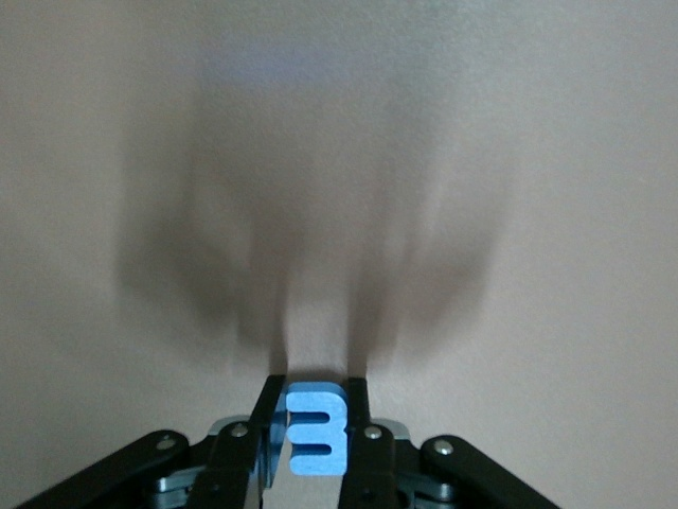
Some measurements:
**Question:** Estimate the camera's range to the small blue m-like lowercase letter at [316, 433]. Round it. Say it as you would aloud.
**Answer:** fifteen centimetres

**Question:** How far from the camera would you say the spot at pixel [239, 340] is? Round it. Say it as you would aloud.
**Answer:** sixteen centimetres

**Question:** Tell me the distance from the viewpoint to the spot at pixel [118, 261]. Round it. Say it as you would aloud.
**Answer:** fifteen centimetres

**Question:** i need the depth for the spot at pixel [203, 239]
Round it. Say it as you would aloud.
**Answer:** fifteen centimetres

**Question:** Which is farther out, the spot at pixel [97, 65] or the spot at pixel [607, 448]?
**Answer:** the spot at pixel [607, 448]

**Question:** Please verify whether the lens is less than 30 centimetres from the spot at pixel [11, 179]. (yes/no)
**Answer:** yes

